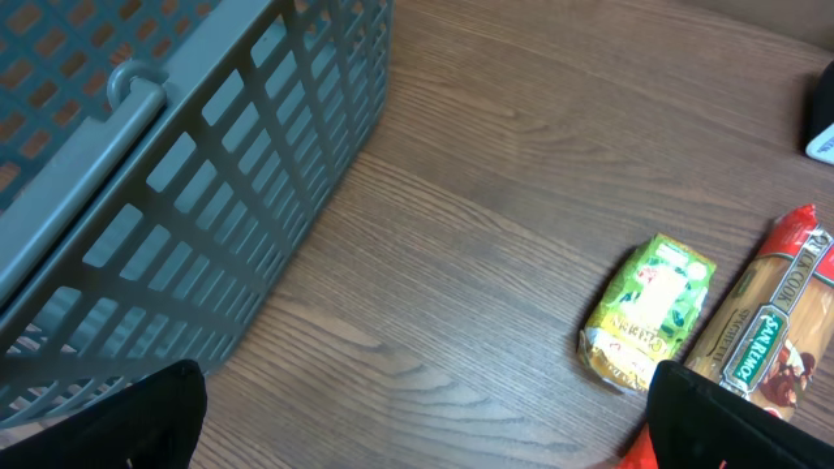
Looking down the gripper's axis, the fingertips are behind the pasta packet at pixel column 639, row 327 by 8.1 inches.
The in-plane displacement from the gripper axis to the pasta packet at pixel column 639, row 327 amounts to 7.1 inches to the right and 5.8 inches down.
